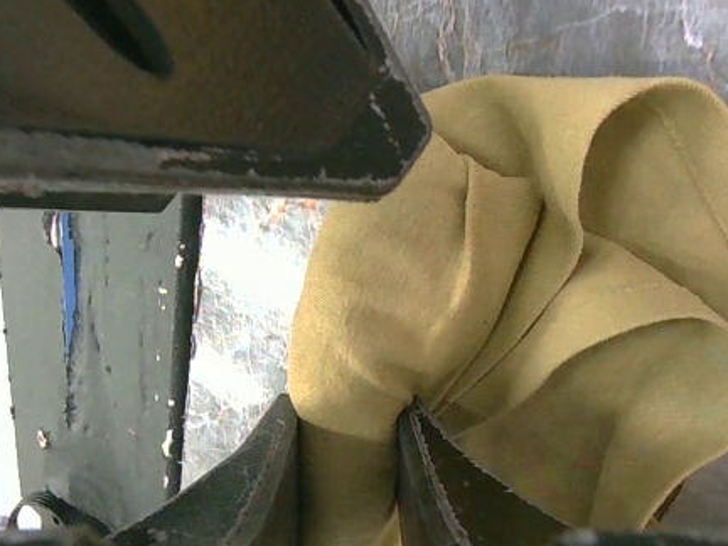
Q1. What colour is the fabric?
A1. The fabric is a mustard yellow or tan colour.

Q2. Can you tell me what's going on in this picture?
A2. A close-up view shows dark gripper fingers around a bunched-up piece of cloth, above a worn, scuffed surface.

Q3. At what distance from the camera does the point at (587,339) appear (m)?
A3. 0.111

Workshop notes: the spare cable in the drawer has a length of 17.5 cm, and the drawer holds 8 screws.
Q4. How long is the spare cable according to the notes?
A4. The notes say the spare cable is 17.5 cm long.

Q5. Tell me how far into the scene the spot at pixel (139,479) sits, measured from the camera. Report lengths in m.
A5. 0.251

